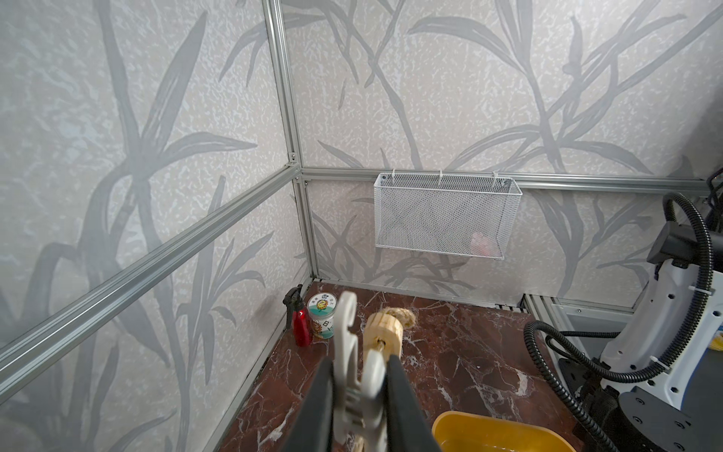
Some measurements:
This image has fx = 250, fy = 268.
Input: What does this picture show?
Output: A gripper holds a pale object above a dark reddish marble-patterned surface, in an enclosure with leaf-patterned walls, a white mesh basket and part of a robot arm on the right.
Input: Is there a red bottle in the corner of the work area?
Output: Yes, a red bottle with a black top stands near the corner.
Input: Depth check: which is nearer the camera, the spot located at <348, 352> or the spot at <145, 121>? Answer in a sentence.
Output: I'd say the spot located at <348, 352>.
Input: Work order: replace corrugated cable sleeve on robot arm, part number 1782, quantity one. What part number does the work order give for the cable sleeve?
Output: The part number given for the cable sleeve is 1782.
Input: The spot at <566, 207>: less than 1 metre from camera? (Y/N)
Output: Y
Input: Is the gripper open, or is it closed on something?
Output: Closed on a pale object
